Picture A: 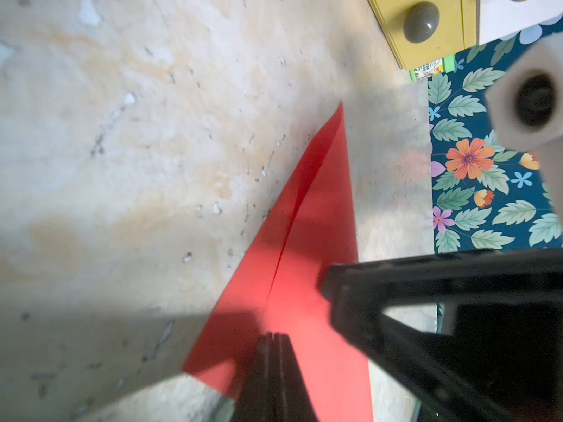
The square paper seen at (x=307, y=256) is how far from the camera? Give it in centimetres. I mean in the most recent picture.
11.8 cm

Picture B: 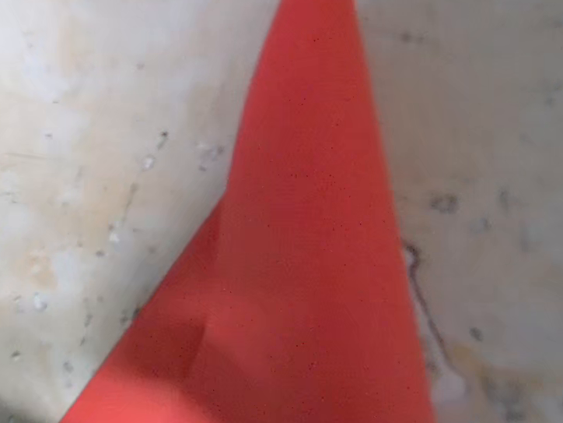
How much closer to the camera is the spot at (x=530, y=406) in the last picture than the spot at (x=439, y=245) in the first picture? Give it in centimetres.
50.5 cm

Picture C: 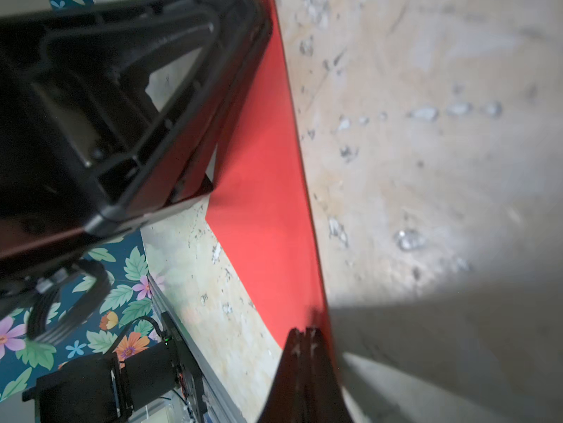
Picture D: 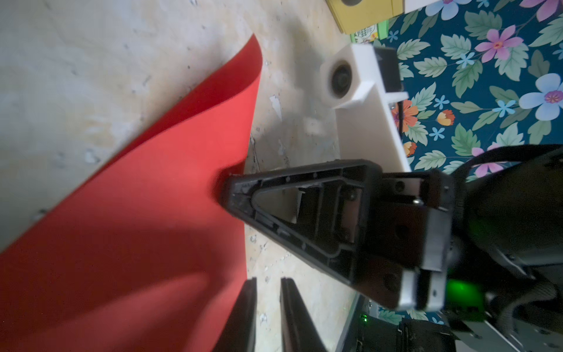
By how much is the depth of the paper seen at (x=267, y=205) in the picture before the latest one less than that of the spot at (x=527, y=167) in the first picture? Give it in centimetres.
39.1 cm

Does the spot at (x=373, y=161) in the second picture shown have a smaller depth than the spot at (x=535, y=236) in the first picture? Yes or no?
Yes

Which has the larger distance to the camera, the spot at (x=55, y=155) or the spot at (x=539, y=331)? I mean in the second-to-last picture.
The spot at (x=55, y=155)

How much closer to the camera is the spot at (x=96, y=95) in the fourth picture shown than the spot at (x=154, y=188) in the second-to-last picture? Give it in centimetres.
2.5 cm

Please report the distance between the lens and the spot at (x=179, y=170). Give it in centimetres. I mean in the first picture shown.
7.2 cm

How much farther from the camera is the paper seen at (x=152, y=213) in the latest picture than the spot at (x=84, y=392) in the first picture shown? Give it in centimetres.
2.3 cm

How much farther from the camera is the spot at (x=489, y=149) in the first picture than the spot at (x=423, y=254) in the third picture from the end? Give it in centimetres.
43.0 cm

